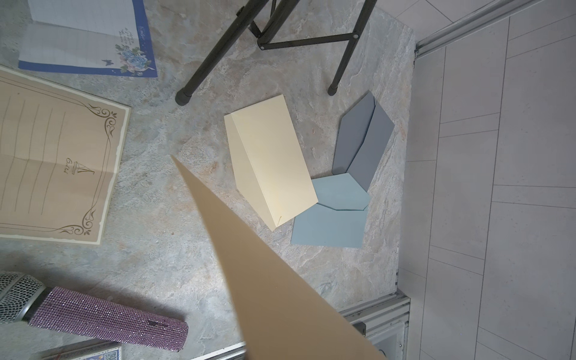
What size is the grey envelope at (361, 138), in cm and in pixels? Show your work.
True span ≈ 19.2 cm
Opposite edges: (347, 172), (377, 102)
Span in the image = √((377 − 347)² + (172 − 102)²) = 76 px
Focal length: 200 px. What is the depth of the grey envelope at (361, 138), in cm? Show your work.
Depth = focal length × true span ÷ span in the image = 200 × 19.2 ÷ 76 = 50.5 cm
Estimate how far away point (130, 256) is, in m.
0.297
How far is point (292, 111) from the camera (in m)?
0.404
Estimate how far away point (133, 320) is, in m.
0.279
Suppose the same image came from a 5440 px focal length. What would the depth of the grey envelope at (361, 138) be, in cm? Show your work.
Depth = focal length × true span ÷ span in the image = 5440 × 19.2 ÷ 76 = 1374.3 cm
